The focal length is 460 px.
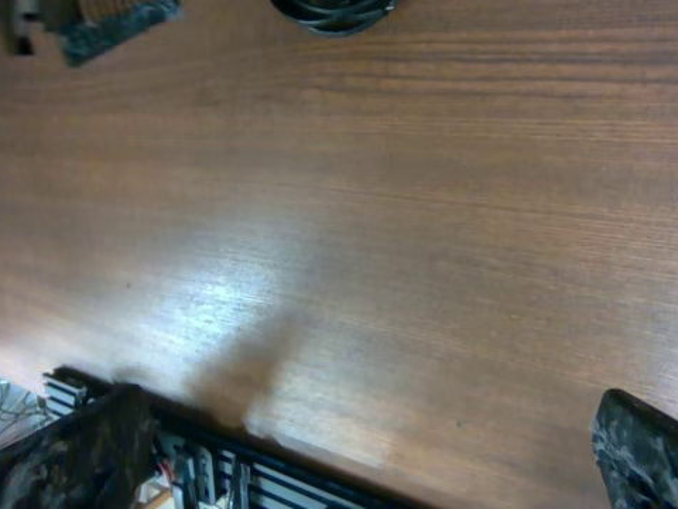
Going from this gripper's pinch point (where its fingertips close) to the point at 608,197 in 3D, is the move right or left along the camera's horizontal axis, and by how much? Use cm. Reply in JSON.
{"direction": "right", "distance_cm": 14.8}

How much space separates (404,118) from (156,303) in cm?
32.7

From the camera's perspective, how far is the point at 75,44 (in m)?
0.276

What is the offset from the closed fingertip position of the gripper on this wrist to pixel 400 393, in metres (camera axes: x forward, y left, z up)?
(0.261, -0.042, -0.074)

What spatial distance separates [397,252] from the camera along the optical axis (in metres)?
0.330

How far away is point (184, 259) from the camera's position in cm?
45.0

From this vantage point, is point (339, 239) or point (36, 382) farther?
point (36, 382)

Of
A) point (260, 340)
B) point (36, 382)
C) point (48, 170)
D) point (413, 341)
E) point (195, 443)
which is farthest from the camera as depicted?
point (36, 382)

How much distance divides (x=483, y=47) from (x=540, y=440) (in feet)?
0.854

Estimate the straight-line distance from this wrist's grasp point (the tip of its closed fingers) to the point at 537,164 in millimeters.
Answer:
225

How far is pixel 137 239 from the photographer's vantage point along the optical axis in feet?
1.574

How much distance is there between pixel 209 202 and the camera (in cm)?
41.5

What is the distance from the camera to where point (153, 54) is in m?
0.412

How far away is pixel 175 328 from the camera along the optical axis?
48.0 centimetres

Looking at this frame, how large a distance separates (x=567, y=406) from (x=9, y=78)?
64.2 centimetres

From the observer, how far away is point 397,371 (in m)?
0.353

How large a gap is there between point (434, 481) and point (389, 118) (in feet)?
0.918

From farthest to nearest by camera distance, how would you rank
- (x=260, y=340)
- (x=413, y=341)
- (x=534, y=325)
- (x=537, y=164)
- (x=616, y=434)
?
(x=260, y=340) > (x=413, y=341) > (x=534, y=325) > (x=537, y=164) > (x=616, y=434)

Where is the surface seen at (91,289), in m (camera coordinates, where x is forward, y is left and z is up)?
(0.543, 0.282, -0.040)

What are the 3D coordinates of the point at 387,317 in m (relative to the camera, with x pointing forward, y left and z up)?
(0.346, -0.037, -0.048)

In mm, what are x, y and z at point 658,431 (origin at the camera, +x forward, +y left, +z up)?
(72, -53, -30)

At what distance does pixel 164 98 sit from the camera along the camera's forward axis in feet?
1.363

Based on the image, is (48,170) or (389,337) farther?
(48,170)

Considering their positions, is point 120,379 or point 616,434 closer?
point 616,434

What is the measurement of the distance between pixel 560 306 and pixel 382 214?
134 mm

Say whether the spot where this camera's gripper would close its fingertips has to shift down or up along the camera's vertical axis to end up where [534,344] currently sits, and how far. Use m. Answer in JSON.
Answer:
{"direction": "down", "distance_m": 0.025}

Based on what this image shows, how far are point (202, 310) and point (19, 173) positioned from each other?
311 millimetres
